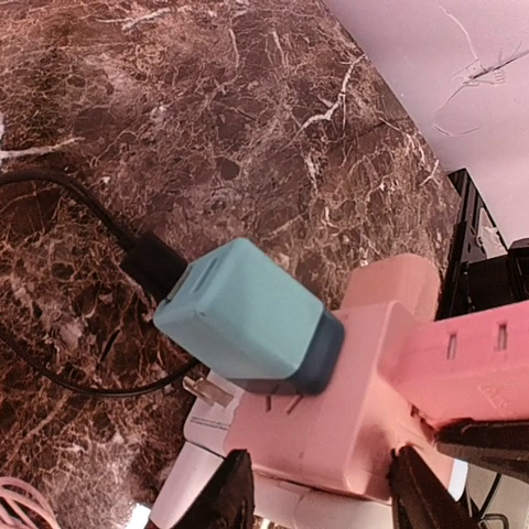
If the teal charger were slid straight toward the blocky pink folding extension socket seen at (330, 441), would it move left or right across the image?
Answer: right
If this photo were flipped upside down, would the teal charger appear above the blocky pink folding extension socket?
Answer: no
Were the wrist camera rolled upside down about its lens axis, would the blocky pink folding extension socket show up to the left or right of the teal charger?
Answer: left
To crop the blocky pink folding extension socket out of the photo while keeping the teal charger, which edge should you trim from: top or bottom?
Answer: bottom
